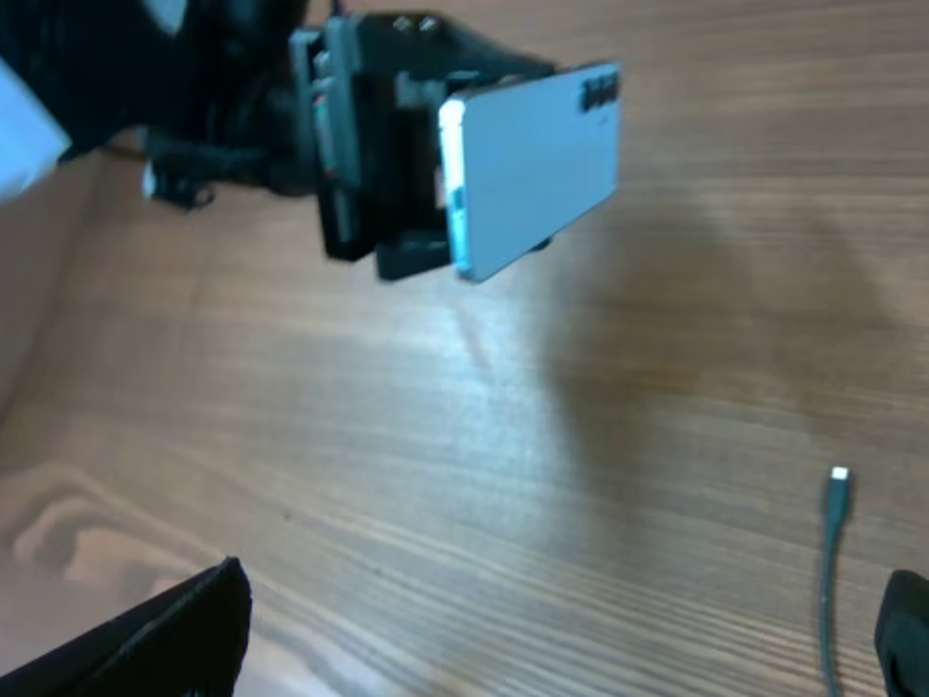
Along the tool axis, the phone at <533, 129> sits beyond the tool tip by 8.2 in.
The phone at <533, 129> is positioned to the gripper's left.
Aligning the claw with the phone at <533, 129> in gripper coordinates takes 0.6 in left and 1.8 in up.
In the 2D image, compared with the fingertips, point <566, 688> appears lower.
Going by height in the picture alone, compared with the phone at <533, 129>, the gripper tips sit lower.
